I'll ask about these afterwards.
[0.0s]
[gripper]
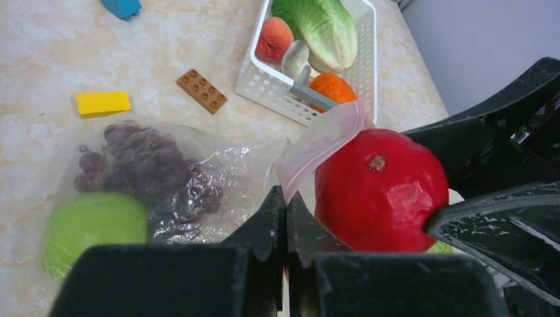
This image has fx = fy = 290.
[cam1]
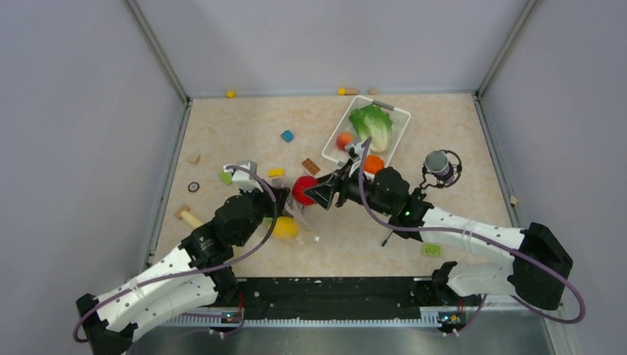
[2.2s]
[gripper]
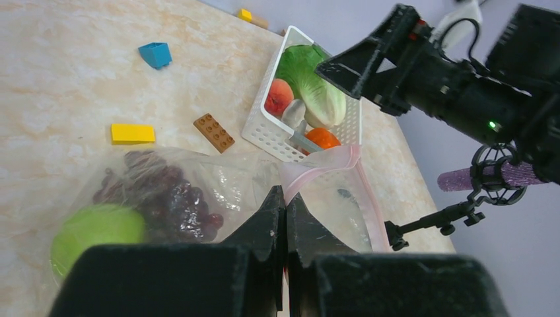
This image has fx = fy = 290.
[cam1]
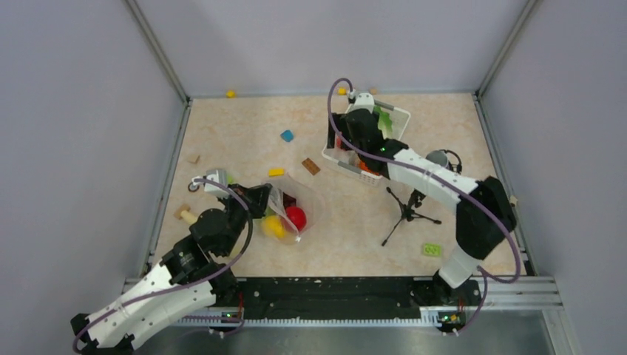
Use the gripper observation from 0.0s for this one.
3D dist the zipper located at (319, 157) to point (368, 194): 0.03 meters.
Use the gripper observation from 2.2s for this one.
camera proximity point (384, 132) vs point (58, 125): Point (58, 125).
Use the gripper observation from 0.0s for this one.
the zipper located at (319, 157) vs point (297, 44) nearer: The zipper located at (319, 157).
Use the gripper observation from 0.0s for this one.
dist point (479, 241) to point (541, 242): 0.03 meters.
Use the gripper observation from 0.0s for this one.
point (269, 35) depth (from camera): 0.42 meters.
